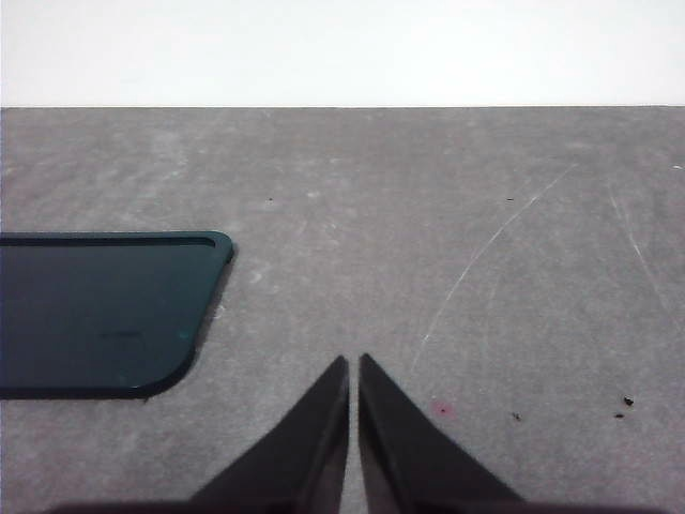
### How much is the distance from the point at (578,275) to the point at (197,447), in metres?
0.275

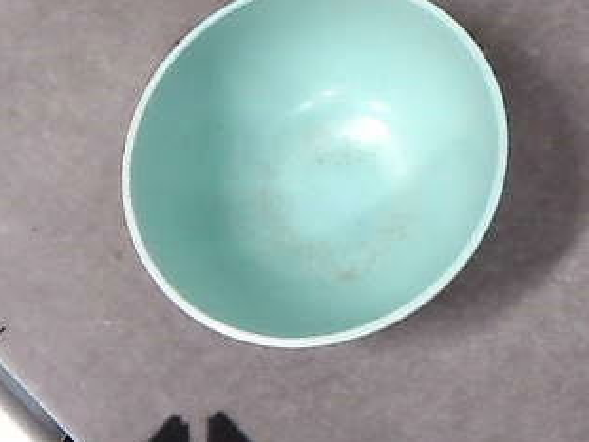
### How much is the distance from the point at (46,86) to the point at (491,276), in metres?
0.198

